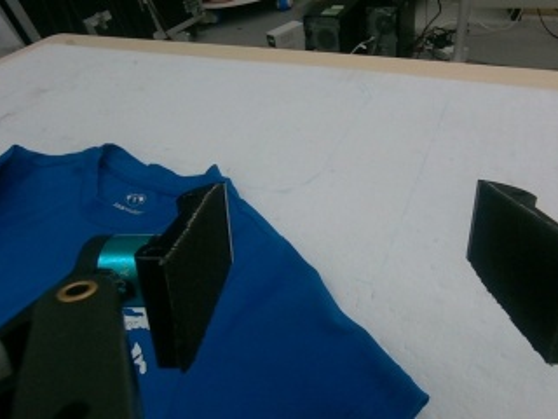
**Say whether point (464,61) sits closer to the lens than point (468,374) does.**
No

**Say whether point (178,376) sits closer to the lens than point (28,252) does.**
Yes

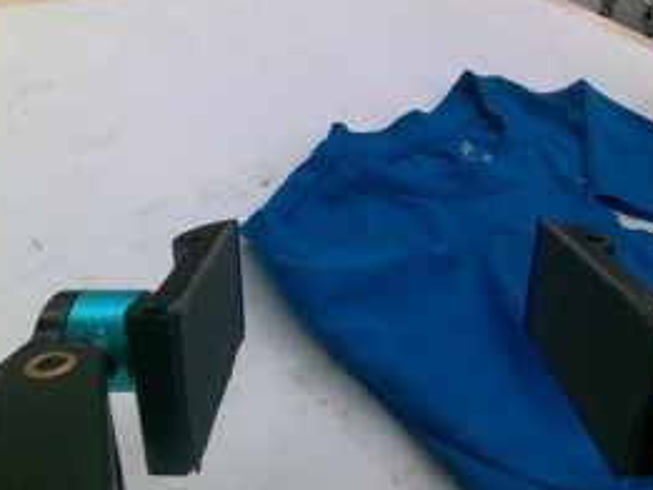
**Say whether point (651,13) sits closer to the lens than point (511,16) does.**
No

**Say whether point (156,348) sits closer to the lens than point (404,98) does.**
Yes

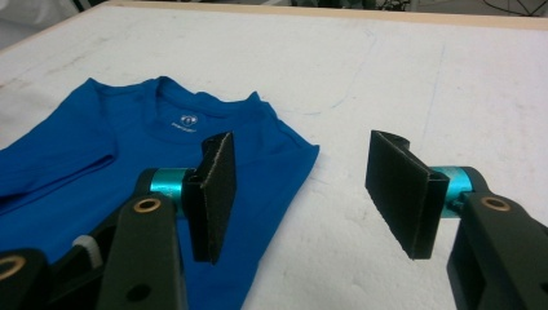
**Say whether point (441,177) sits closer to the lens than point (500,84) does.**
Yes

**Say whether point (321,277) sits closer to the lens than point (330,118) does.**
Yes

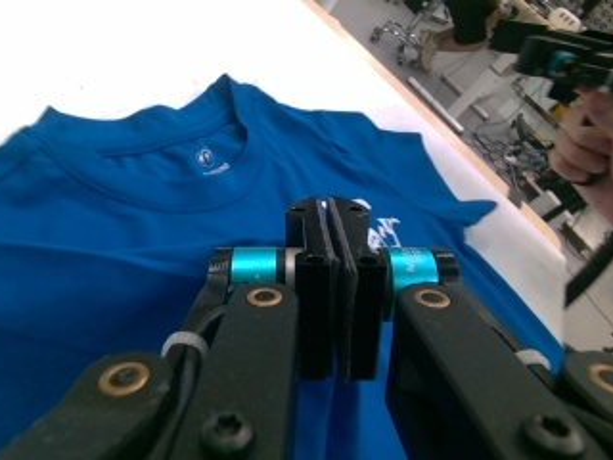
**Say whether point (104,156) sits closer to the lens than point (69,261) does.**
No

**Say whether point (12,374) sits closer to the lens than point (246,165) does.**
Yes

